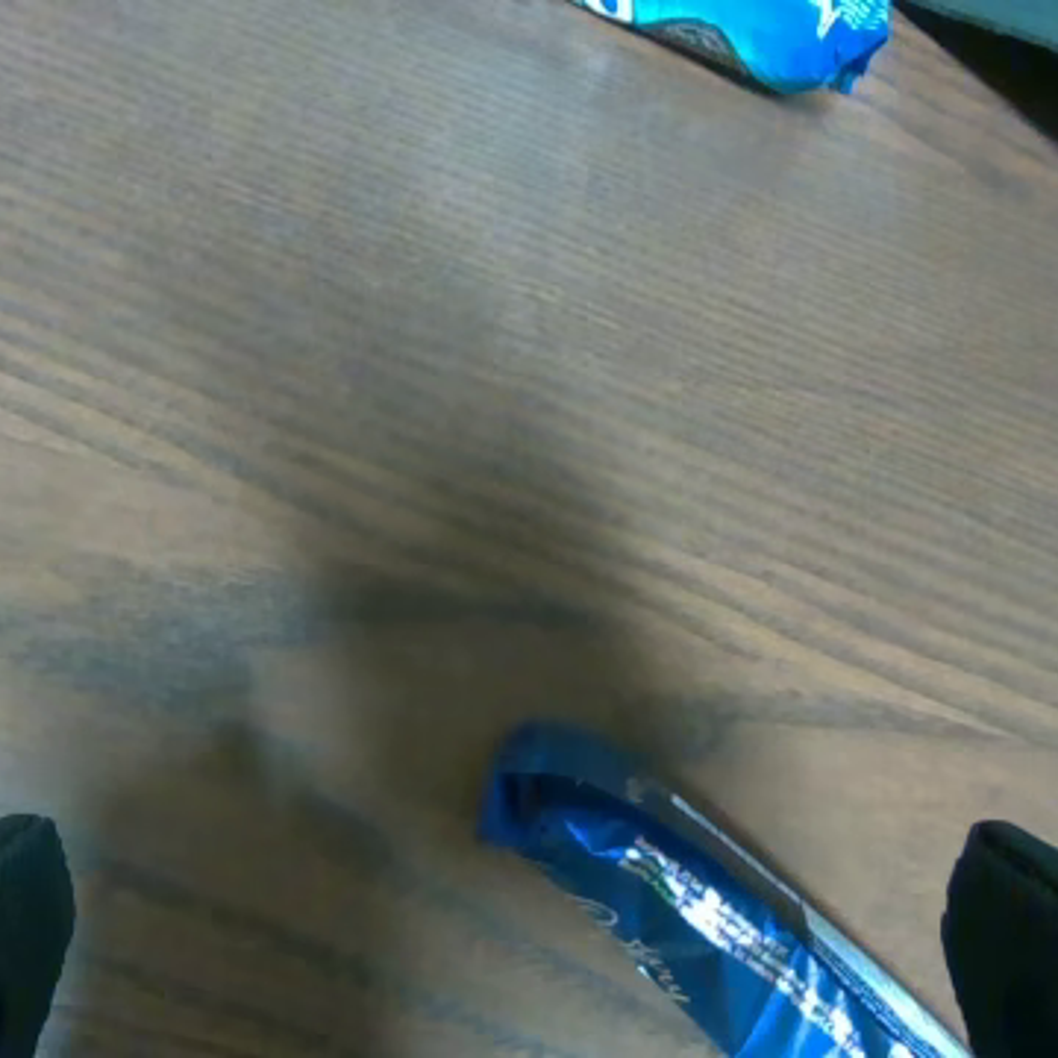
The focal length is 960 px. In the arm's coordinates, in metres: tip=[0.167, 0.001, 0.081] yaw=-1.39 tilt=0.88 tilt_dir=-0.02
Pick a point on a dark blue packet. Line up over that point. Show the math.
Dark blue packet: at (730, 927)
Going straight down, the gripper lands at: (369, 898)
Gap right in the picture ≈ 0.067 m
Gap up in the picture ≈ -0.004 m
Picture right, in the arm's axes = (cos(yaw), sin(yaw)) = (cos(-1.39), sin(-1.39)) = (0.180, -0.984)
Picture up, in the arm's axes = (-sin(yaw), cos(yaw)) = (0.984, 0.180)
Move = gap right × picture right + gap up × picture up = 0.067 × (0.180, -0.984) + (-0.004) × (0.984, 0.180) = (0.008, -0.067) m
Target = tip + move = (0.167, 0.001) + (0.008, -0.067) = (0.175, -0.066) m
Length of the move = √(0.008² + (-0.067)²) = 0.067 m
Lined up before the move (within 0.02 m)? 0.067 ≥ 0.02, so no
